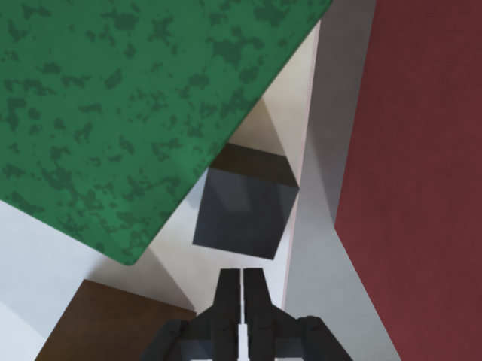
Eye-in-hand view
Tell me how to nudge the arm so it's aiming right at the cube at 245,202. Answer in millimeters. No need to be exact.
right: 1, up: 40
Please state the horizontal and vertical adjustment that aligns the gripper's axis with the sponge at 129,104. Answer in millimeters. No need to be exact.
left: 28, up: 74
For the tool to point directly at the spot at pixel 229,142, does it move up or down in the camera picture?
up
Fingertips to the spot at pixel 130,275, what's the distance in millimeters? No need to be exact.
56
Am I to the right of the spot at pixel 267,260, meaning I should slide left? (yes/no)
No
